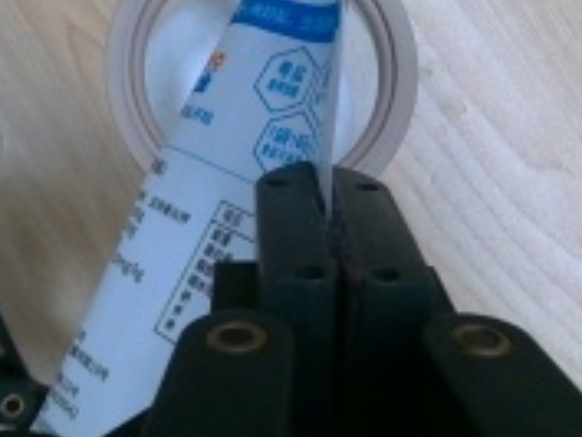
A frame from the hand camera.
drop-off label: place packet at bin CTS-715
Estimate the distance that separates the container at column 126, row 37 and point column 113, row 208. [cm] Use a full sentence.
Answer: The straight-line distance between the container at column 126, row 37 and point column 113, row 208 is 10.2 cm.
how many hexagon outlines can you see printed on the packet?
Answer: there are two hexagon outlines.
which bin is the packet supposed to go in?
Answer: it should go in bin CTS-715.
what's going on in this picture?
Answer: a black gripper is holding a white and blue printed packet above a round, pale-rimmed object on a light wood-grain surface.
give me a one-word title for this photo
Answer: gripping
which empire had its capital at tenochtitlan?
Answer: the aztec empire
